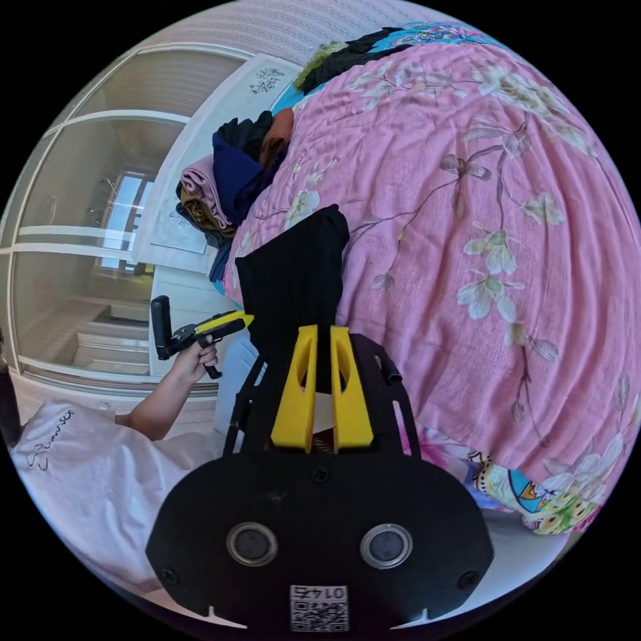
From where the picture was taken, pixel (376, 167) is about 166 mm away.
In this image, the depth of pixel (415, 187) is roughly 135 mm.
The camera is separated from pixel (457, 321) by 109 mm.
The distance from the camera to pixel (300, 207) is 261 mm.
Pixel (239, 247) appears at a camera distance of 486 mm.
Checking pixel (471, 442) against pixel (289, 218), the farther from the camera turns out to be pixel (289, 218).
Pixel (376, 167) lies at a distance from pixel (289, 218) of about 170 mm.
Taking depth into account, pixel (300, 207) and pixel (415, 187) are 185 mm apart.
